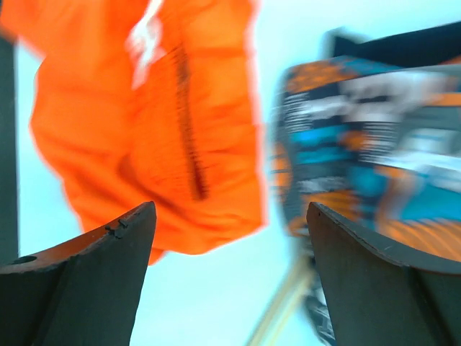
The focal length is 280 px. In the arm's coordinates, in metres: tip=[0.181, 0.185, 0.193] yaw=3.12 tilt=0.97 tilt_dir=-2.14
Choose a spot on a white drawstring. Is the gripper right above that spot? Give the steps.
White drawstring: pixel (142, 41)
Where the gripper would land: (134, 178)
Gap right in the picture ~ 0.004 m
Gap up in the picture ~ 0.123 m
Picture right, in the arm's axes = (cos(yaw), sin(yaw)) = (cos(3.12), sin(3.12)) = (-1.000, 0.022)
Picture up, in the arm's axes = (-sin(yaw), cos(yaw)) = (-0.022, -1.000)
Move = gap right * picture right + gap up * picture up = 0.004 * (-1.000, 0.022) + 0.123 * (-0.022, -1.000) = (-0.007, -0.123) m
New position = tip + move = (0.181, 0.185) + (-0.007, -0.123) = (0.174, 0.062) m
Length of the move = sqrt((-0.007)**2 + (-0.123)**2) = 0.123 m
Lined up (within 0.02 m)? 0.123 >= 0.02, so no
